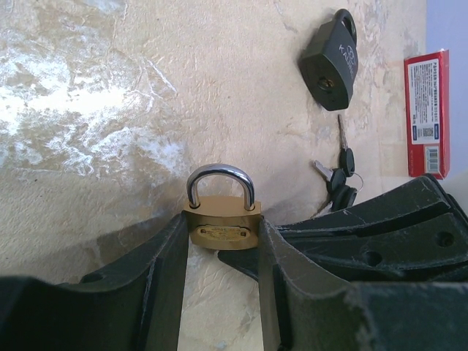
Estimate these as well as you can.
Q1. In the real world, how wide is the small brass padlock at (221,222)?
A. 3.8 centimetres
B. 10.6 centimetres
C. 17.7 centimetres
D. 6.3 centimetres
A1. A

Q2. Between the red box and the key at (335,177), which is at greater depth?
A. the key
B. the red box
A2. B

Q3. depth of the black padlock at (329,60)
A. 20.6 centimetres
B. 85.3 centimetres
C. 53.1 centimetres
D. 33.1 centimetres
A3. A

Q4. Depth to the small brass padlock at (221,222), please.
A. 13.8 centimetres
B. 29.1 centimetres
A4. A

